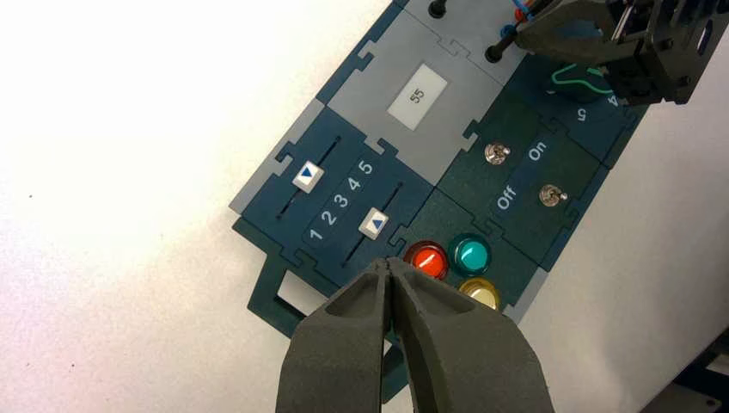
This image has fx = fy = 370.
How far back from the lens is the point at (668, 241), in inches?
15.7 inches
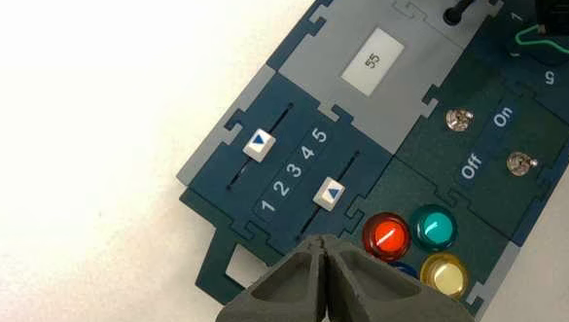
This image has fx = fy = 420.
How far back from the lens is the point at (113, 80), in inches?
14.8 inches
